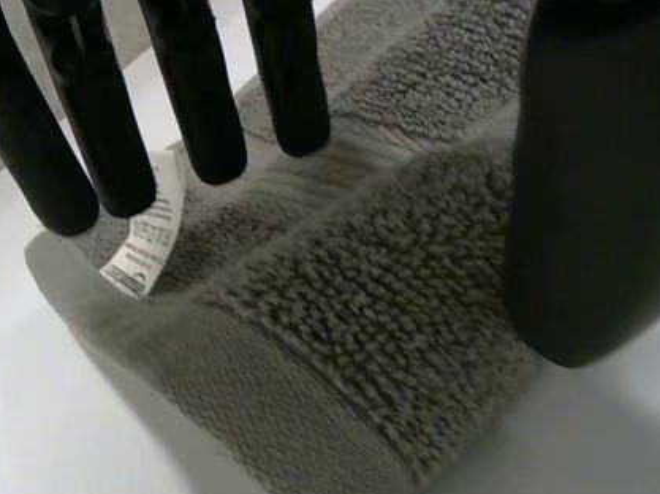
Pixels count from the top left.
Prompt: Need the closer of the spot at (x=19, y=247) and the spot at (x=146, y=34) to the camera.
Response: spot at (x=19, y=247)

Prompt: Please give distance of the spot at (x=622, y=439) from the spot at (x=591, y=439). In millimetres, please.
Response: 5

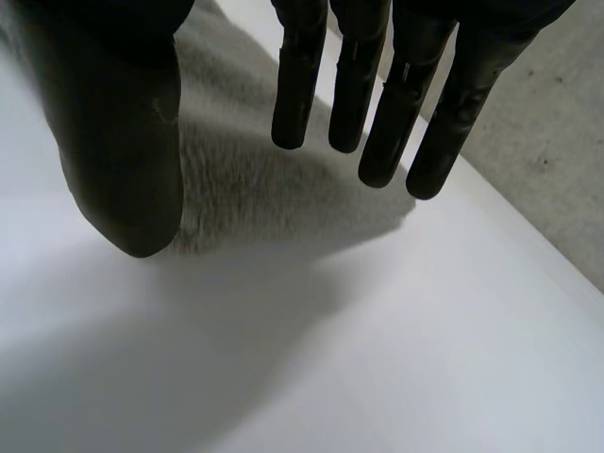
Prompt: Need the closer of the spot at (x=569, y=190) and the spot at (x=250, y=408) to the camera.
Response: spot at (x=250, y=408)

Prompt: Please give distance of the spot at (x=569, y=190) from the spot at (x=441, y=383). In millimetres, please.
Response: 474

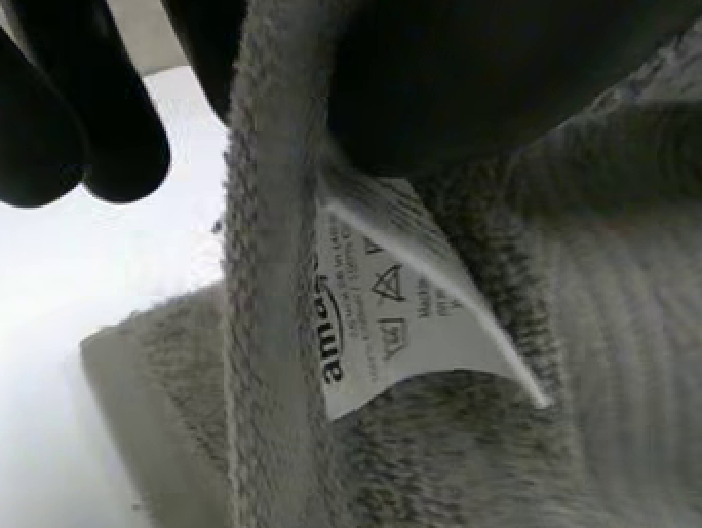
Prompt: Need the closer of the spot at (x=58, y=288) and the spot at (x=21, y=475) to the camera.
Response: spot at (x=21, y=475)

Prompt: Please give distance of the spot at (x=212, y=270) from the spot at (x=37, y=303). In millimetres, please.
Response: 75

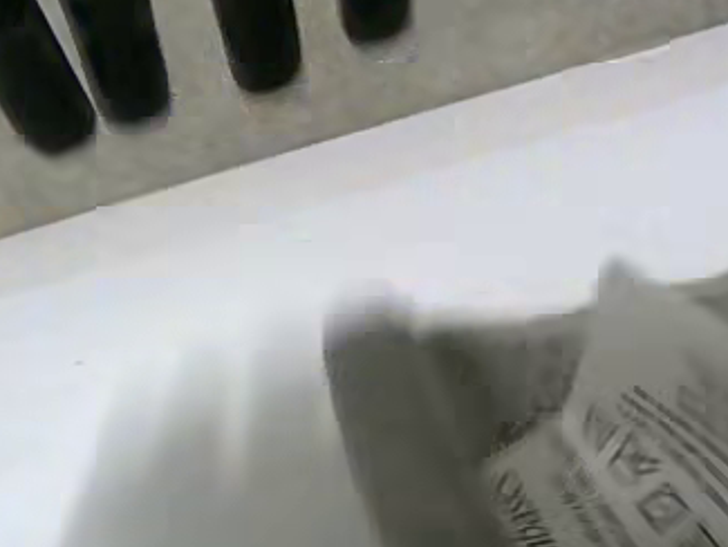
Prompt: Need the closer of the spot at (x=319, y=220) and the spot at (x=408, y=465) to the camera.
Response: spot at (x=408, y=465)

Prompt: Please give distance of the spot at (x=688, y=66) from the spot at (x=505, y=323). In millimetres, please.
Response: 310

